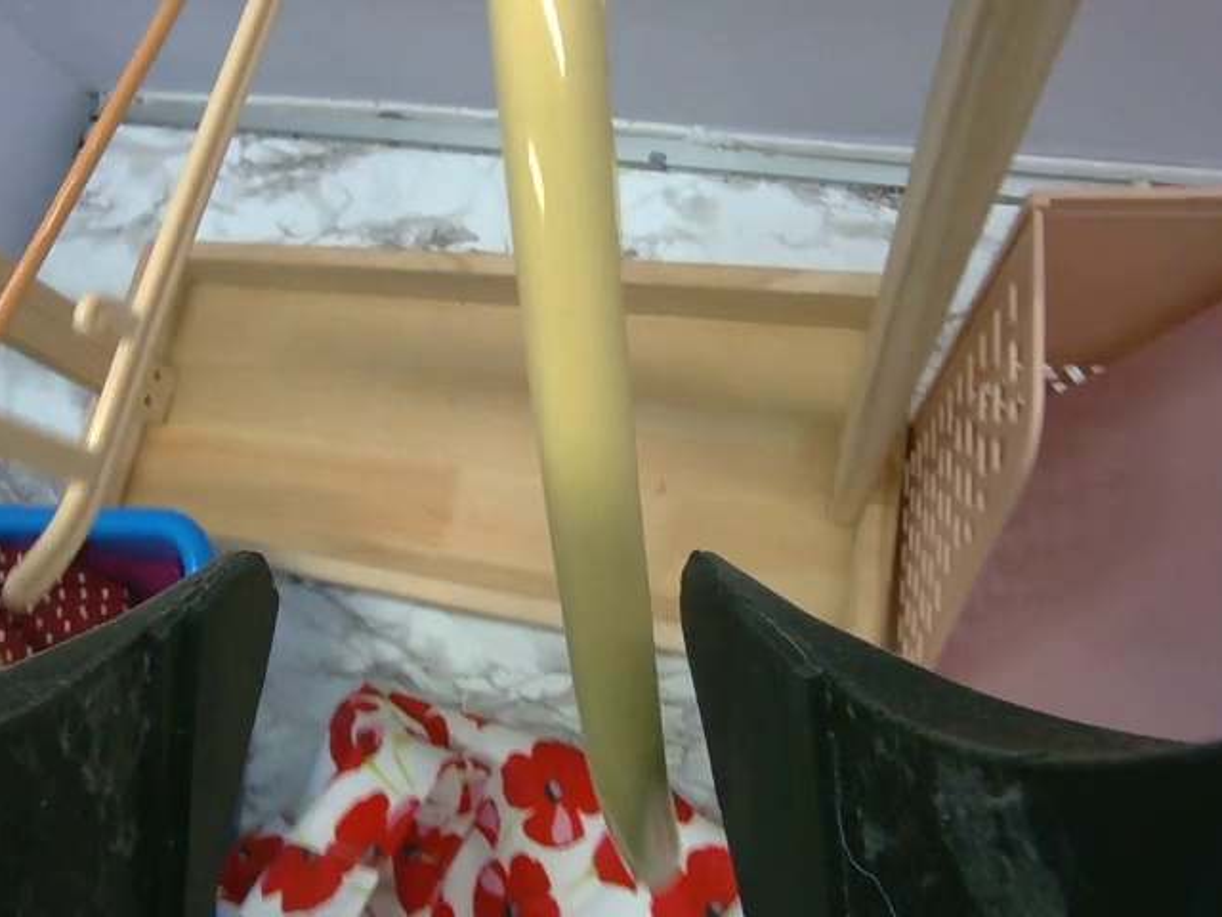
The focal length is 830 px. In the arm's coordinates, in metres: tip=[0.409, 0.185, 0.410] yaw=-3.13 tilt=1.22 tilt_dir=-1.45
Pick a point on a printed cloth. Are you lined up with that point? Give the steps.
Printed cloth: at (449, 826)
Where the gripper would land, going straight down: (680, 694)
Offset right in the picture ≈ -0.136 m
Offset up in the picture ≈ -0.074 m
Picture right, in the arm's axes = (cos(yaw), sin(yaw)) = (cos(-3.13), sin(-3.13)) = (-1.000, -0.012)
Picture up, in the arm's axes = (-sin(yaw), cos(yaw)) = (0.012, -1.000)
Move = offset right × picture right + offset up × picture up = -0.136 × (-1.000, -0.012) + (-0.074) × (0.012, -1.000) = (0.135, 0.076) m
New position = tip + move = (0.409, 0.185) + (0.135, 0.076) = (0.544, 0.261) m
Length of the move = √(0.135² + 0.076²) = 0.155 m
Lined up (within 0.02 m)? 0.155 ≥ 0.02, so no
